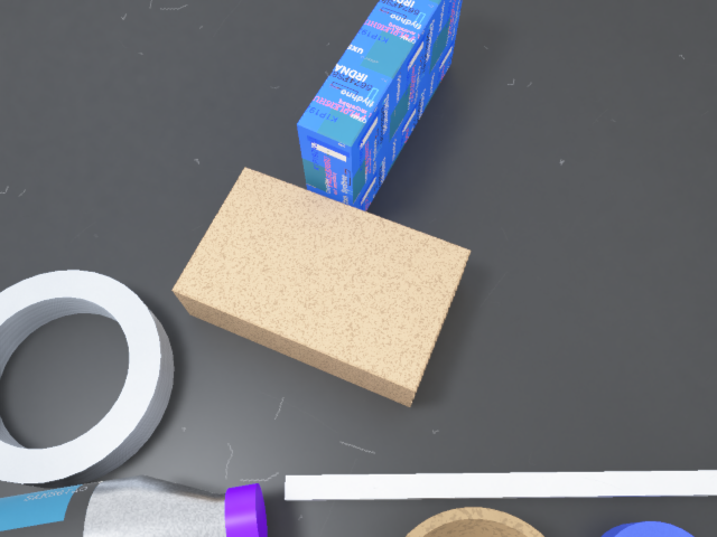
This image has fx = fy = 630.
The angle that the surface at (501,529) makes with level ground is 69 degrees.
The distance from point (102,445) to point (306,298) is 12 cm.
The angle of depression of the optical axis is 66 degrees.
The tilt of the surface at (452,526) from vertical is 22 degrees.
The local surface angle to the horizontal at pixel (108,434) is 0 degrees.
